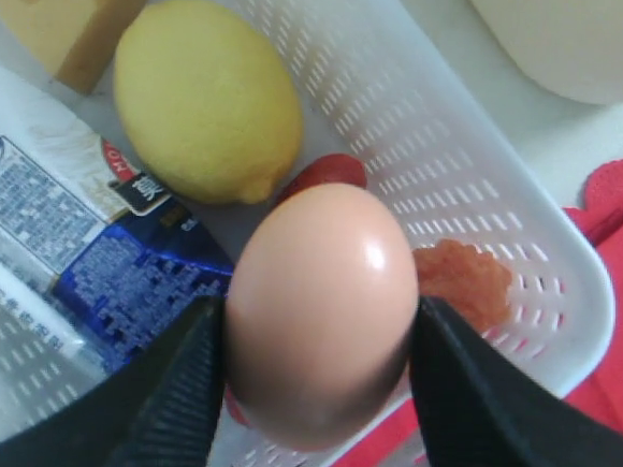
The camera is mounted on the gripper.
Interpolating halfway from the lemon toward the tan egg seen at (x=322, y=303), is the new point to the right or left of where you started?
(1) left
(2) right
Answer: (2)
If the lemon were in the middle of the frame, which direction, left or right, would the camera turn to put the tan egg seen at (x=322, y=303) there instead?
(1) right
(2) left
Answer: (1)
Using a camera frame where z increases straight out from the lens, is the z value of the lemon larger than that of the tan egg seen at (x=322, y=303)?
(1) yes
(2) no
Answer: (1)
